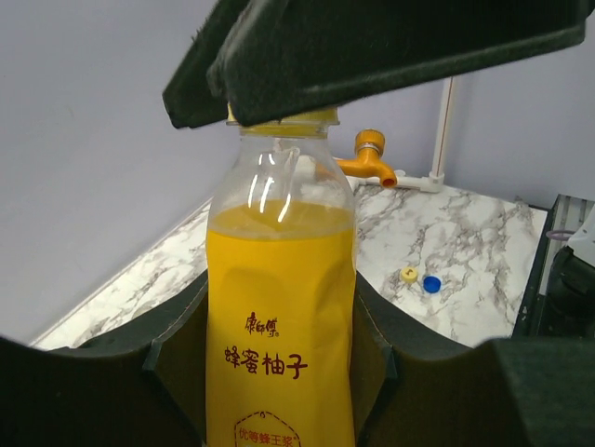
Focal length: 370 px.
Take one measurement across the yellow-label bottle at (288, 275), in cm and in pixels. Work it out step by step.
Physical size ≈ 4.2 cm
Endpoints: (208, 275), (355, 275)
Size in the image = 355 - 208 = 147 px
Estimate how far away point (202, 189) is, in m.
0.925
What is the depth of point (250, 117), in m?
0.069
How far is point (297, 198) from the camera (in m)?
0.095
